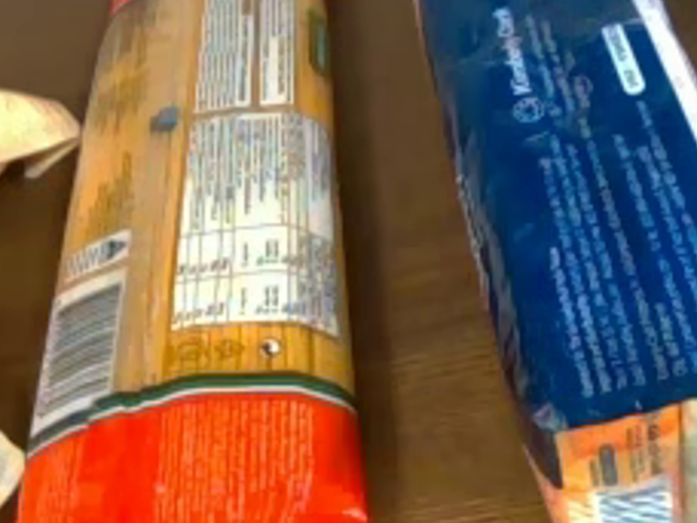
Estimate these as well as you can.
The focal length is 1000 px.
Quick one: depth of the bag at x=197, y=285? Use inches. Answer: 10.7 in.
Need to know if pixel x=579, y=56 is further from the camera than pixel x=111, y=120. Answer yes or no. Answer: No.
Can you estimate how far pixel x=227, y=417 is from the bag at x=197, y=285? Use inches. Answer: 1.7 in.
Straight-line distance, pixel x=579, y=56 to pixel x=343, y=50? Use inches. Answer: 6.1 in.
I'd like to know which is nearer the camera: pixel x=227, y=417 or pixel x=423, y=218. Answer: Pixel x=227, y=417.
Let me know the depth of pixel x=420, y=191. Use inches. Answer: 12.3 in.
